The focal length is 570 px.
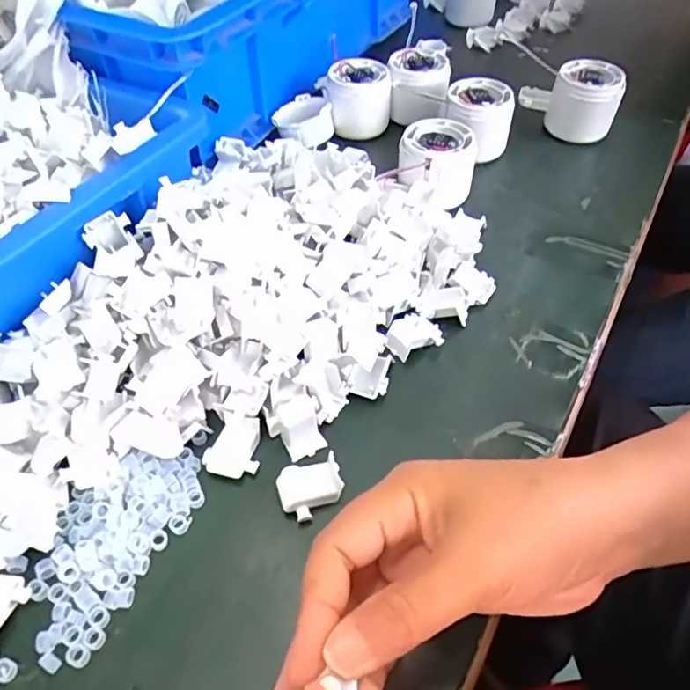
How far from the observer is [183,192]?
358 mm

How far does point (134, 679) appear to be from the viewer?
0.814ft

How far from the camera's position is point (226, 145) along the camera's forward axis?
1.541 feet

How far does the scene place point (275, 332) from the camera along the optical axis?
334 mm

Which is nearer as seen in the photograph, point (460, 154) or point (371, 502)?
point (371, 502)

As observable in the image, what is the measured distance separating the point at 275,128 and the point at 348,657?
1.435 ft

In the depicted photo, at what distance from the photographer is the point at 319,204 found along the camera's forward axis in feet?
1.29

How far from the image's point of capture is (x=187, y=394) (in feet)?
1.02

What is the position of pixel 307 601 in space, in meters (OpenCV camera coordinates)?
(-0.013, 0.092, 0.205)

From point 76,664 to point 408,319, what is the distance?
0.837ft

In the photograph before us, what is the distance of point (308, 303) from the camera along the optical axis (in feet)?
1.15

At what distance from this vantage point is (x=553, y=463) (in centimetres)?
23.5

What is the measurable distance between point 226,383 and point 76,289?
0.372ft

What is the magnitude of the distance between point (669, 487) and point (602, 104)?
1.239ft

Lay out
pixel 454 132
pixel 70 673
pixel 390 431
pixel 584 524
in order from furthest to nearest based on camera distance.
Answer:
pixel 454 132
pixel 390 431
pixel 70 673
pixel 584 524

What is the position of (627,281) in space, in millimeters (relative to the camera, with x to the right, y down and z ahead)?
(203, -46, 413)

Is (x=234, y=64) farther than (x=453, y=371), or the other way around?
(x=234, y=64)

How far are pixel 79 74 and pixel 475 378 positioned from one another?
0.36 metres

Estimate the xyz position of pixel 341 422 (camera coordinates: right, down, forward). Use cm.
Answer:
(-0.2, 4.5, 33.1)

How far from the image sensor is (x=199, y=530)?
0.29 metres

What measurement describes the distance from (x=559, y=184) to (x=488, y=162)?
69mm

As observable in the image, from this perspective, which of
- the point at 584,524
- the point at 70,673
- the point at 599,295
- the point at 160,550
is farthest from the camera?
the point at 599,295

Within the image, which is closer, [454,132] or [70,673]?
[70,673]
